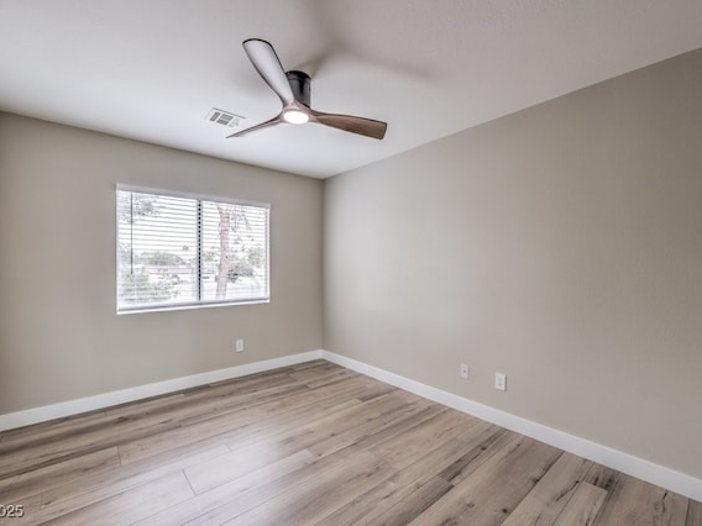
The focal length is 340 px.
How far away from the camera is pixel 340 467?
6.91 ft

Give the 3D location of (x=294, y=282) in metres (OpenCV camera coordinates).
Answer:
(-0.71, 0.24, 4.24)

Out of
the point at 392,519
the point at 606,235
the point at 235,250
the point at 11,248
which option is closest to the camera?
the point at 392,519

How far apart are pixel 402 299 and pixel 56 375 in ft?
10.0

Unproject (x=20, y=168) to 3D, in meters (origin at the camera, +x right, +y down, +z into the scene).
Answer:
(-2.55, -0.73, 2.59)

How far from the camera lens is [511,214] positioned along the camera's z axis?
2.60 m

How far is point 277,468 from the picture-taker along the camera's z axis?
2.09 m

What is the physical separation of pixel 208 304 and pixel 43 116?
204 centimetres

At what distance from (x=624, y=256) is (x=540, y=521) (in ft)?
5.11

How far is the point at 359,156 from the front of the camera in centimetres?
355

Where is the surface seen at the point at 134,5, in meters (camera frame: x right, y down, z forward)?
(-0.97, -1.16, 1.51)

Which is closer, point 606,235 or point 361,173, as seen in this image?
point 606,235

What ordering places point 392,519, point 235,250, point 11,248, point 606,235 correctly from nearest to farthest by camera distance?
point 392,519, point 606,235, point 11,248, point 235,250

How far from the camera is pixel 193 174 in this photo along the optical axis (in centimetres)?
342

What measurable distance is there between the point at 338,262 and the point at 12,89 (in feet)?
10.2

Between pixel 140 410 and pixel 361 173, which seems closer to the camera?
pixel 140 410

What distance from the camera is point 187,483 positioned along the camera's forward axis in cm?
195

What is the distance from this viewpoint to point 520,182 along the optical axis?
8.35 ft

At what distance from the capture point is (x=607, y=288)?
2.14 metres

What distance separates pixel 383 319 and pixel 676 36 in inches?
115

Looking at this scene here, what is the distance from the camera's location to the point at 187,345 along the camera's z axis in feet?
11.1

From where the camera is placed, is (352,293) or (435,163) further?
(352,293)

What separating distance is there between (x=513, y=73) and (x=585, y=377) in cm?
198
